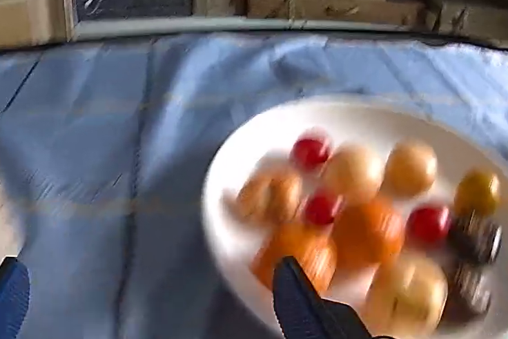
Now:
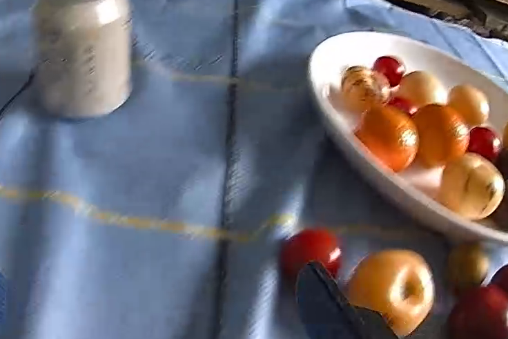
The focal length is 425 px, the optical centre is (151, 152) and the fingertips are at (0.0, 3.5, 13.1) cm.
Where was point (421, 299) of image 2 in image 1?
out of view
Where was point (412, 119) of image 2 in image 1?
[330, 229]
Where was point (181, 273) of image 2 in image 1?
out of view
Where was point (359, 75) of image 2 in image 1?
[268, 179]
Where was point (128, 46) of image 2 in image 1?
[7, 201]
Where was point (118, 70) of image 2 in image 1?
out of view
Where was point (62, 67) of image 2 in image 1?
out of view
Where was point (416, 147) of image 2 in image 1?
[333, 268]
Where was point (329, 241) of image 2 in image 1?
out of view
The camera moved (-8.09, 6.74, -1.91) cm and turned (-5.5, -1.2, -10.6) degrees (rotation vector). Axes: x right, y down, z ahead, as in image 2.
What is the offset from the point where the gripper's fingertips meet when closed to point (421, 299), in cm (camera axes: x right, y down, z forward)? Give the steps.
Match in image 1: out of view, so can't triangulate
Depth by eye ≈ 16.3 cm
Right of the camera ≈ 12.8 cm
Down from the camera ≈ 7.0 cm
Offset = (right, down, depth) - fingertips = (12.8, 7.0, 16.3) - (0.0, 3.5, 13.1) = (12.8, 3.5, 3.2) cm
Would closing now pinch that exact spot? no
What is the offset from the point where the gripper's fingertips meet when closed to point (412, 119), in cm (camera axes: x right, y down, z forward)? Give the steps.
Match in image 1: (330, 229)
Lens distortion: too large to triangulate
Depth by eye ≈ 26.5 cm
Right of the camera ≈ 18.9 cm
Down from the camera ≈ -2.4 cm
Offset = (right, down, depth) - fingertips = (18.9, -2.4, 26.5) - (0.0, 3.5, 13.1) = (18.9, -5.9, 13.4) cm
Would closing now pinch that exact spot? no
